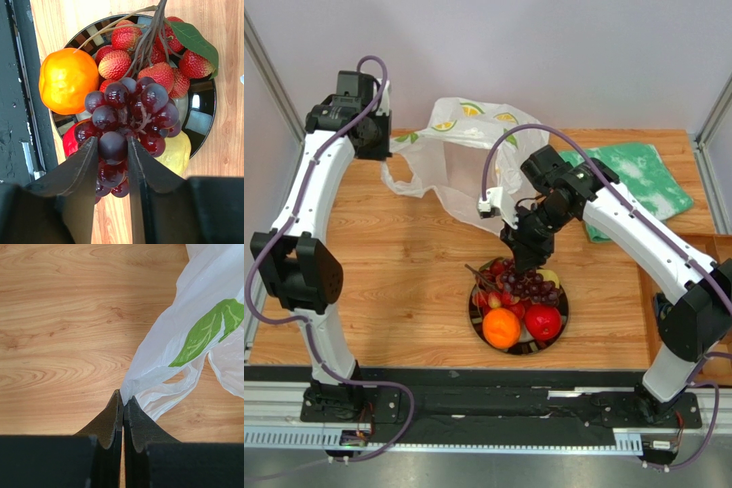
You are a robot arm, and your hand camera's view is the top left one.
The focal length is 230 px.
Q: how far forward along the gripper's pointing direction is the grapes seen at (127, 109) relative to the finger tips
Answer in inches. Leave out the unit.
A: 1.2
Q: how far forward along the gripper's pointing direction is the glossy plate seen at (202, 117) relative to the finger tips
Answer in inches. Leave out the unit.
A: 4.0
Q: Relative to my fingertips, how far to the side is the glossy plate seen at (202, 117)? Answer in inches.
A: 4.6 to the right
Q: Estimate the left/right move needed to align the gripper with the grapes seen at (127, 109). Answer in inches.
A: 0.5 to the right
